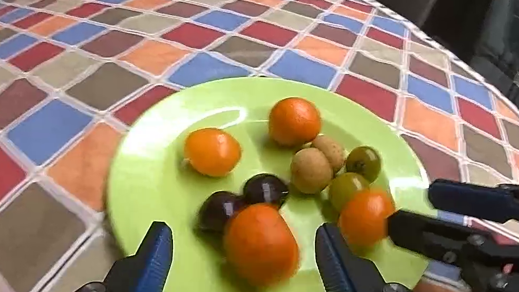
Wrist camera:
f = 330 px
Moving the green plate at (x=152, y=184) away from the photo's centre by pulling: which side is the puller on, right or left? left
If you stood where the camera is, facing the same way, which way, left or right, would you turn your head to look straight at the green plate at (x=152, y=184)? left
